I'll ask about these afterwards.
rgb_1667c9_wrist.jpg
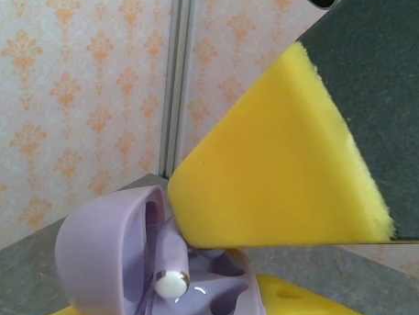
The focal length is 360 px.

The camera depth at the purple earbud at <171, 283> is six centimetres.
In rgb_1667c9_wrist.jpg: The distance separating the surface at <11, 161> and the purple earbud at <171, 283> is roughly fifty-two centimetres.
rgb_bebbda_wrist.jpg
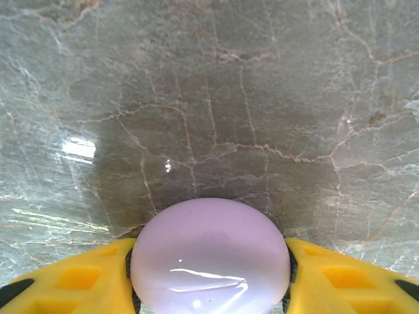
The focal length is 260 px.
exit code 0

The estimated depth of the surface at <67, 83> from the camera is six centimetres.
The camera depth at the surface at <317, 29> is six centimetres.
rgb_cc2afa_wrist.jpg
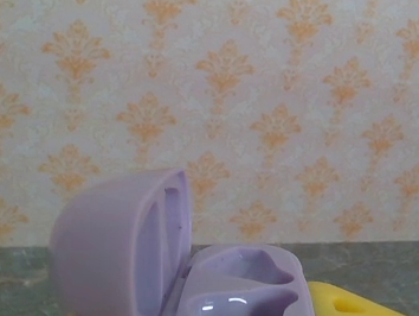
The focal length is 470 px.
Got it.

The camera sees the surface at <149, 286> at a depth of seven centimetres.
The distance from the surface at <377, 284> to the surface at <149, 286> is fifty-five centimetres.
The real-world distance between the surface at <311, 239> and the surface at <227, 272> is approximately fifty-five centimetres.
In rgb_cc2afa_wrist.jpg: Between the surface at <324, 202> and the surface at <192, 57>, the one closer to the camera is the surface at <192, 57>.
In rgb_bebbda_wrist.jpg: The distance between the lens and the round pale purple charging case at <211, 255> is seven centimetres.
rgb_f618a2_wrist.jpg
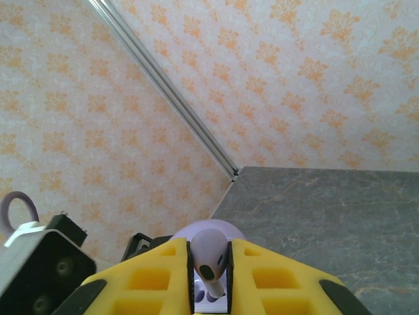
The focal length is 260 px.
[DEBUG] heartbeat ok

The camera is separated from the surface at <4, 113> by fifty-five centimetres.
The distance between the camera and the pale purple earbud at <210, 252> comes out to eight centimetres.
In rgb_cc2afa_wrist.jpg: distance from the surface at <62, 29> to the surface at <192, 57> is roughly twelve centimetres
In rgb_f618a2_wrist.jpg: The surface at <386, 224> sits forty-nine centimetres from the camera.
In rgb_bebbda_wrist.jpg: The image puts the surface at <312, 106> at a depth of seven centimetres.
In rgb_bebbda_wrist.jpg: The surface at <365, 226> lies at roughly nine centimetres from the camera.
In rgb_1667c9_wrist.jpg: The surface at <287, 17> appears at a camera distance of sixty-five centimetres.
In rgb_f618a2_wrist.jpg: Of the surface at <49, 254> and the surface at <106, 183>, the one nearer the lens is the surface at <49, 254>.
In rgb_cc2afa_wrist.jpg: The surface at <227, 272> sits eight centimetres from the camera.
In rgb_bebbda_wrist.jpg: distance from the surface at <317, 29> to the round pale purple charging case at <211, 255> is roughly six centimetres
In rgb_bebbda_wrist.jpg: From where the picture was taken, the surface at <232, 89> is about six centimetres away.
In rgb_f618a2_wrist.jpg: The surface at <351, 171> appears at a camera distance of sixty-three centimetres.
